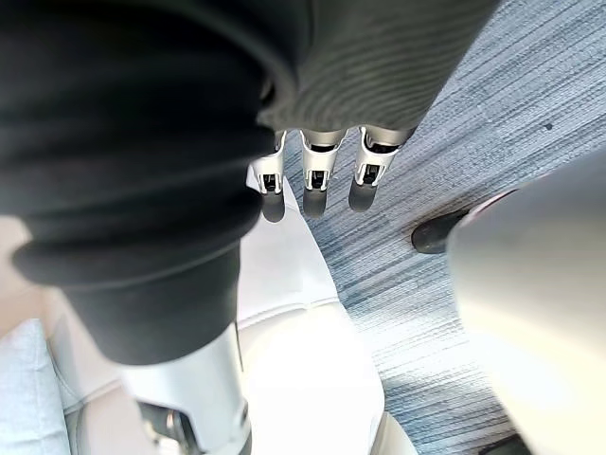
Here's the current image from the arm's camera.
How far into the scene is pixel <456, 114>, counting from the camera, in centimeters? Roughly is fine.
55 cm
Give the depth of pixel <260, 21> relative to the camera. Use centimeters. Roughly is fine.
4 cm
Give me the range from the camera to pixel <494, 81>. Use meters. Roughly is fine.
0.53 m
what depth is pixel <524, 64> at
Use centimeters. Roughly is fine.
51 cm
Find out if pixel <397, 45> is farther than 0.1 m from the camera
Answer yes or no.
No
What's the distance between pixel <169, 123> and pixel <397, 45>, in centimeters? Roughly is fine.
5 cm
